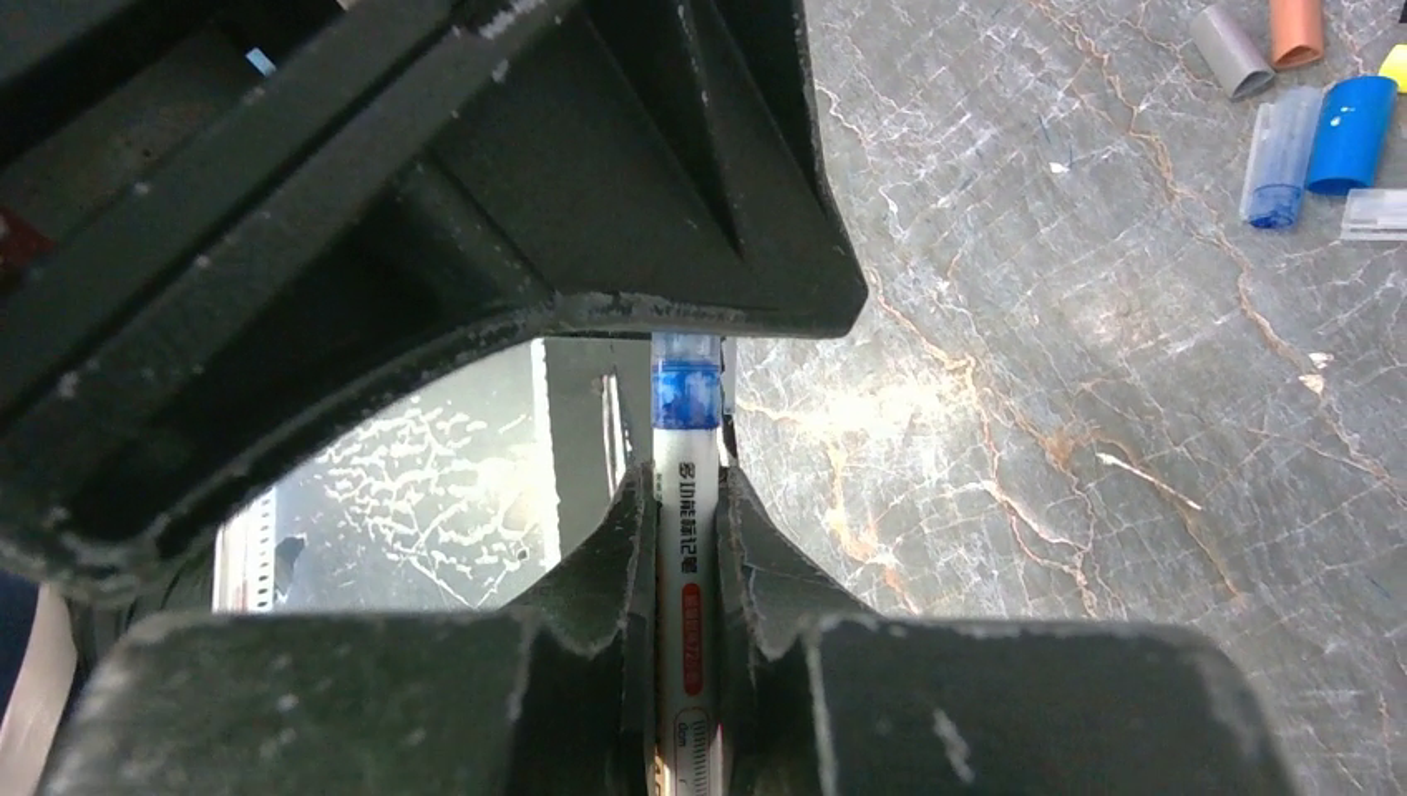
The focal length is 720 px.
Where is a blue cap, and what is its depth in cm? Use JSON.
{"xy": [1356, 116], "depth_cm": 20.9}
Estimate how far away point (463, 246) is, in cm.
6.5
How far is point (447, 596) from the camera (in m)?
0.450
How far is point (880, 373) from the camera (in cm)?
30.2
